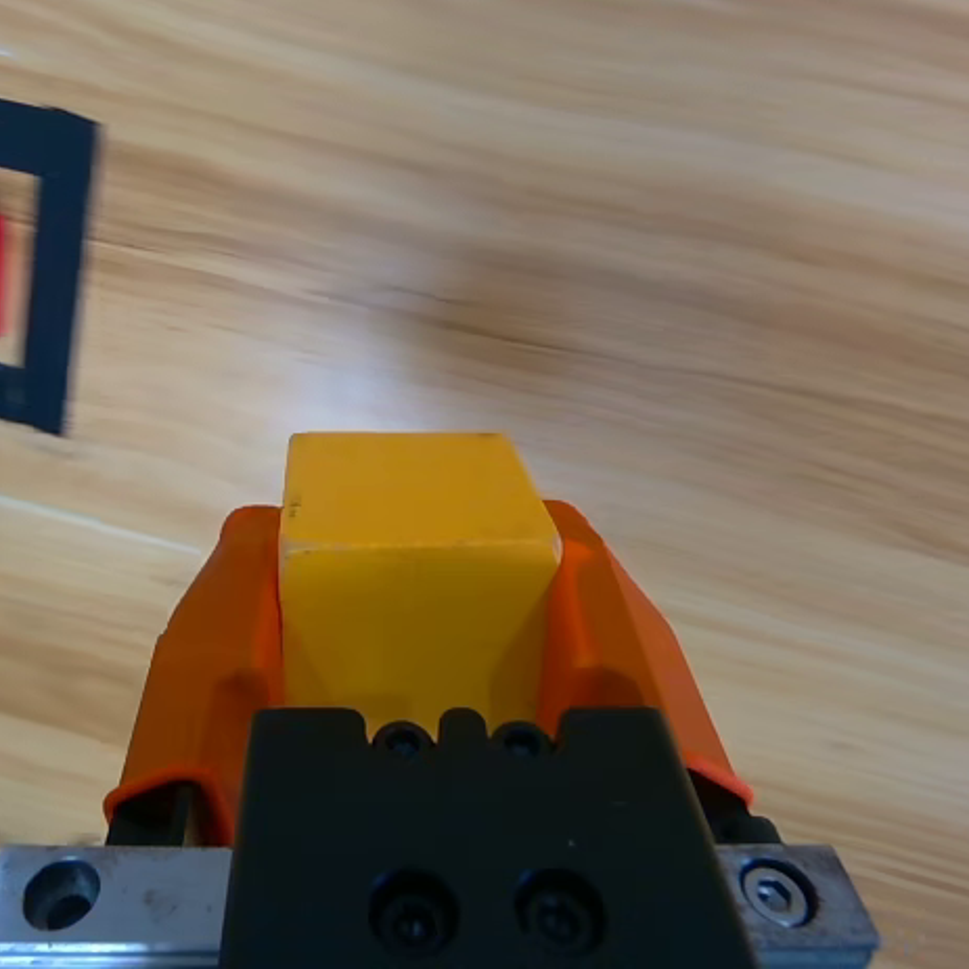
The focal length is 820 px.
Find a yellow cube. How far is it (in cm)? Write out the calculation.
Location: (417, 538)
Opposite edges: (281, 582), (549, 582)
Size in pixels = 549 − 281 = 268 px
True size ≈ 3.9 cm
Depth = focal length × true size ÷ size in pixels = 820 × 3.9 ÷ 268 = 11.9 cm
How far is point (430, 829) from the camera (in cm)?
7.1
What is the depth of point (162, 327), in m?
0.263
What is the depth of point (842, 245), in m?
0.228
